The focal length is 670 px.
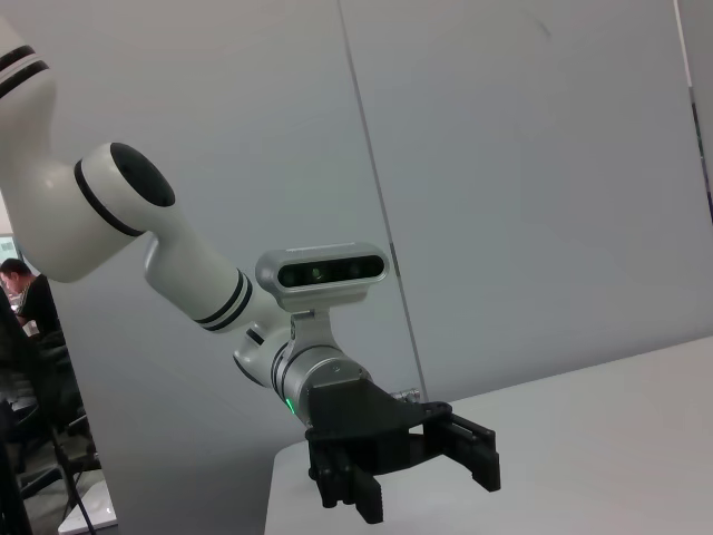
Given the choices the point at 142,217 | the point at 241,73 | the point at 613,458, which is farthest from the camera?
the point at 241,73

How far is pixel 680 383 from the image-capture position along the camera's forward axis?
30.06 inches

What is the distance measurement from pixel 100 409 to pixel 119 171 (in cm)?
50.0

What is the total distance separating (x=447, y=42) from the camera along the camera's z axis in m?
0.831

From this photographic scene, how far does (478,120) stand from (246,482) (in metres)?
0.541

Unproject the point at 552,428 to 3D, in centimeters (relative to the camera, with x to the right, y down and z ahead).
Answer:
(20.0, 17.0, 72.4)

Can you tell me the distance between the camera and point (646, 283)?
0.875 metres

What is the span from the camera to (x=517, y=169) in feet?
2.804

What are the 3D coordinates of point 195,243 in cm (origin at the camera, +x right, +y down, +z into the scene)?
(-12.6, -1.9, 50.6)

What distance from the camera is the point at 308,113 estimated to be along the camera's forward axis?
2.716 feet

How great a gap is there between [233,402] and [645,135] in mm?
616

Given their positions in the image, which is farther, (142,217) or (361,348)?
(361,348)

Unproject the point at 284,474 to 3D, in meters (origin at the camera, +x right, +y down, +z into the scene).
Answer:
(-0.091, 0.236, 0.778)

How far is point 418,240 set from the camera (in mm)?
857

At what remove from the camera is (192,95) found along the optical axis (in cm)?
81.5

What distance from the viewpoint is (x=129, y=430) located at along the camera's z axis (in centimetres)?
84.7

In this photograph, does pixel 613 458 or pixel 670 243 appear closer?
pixel 613 458

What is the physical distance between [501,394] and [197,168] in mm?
472

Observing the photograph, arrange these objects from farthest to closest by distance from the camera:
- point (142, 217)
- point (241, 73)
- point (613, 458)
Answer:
point (241, 73)
point (613, 458)
point (142, 217)

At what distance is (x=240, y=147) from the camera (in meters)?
0.826

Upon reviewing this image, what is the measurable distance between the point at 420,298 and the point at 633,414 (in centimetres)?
28.3

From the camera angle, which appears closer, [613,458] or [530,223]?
[613,458]

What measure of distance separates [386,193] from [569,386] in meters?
0.328
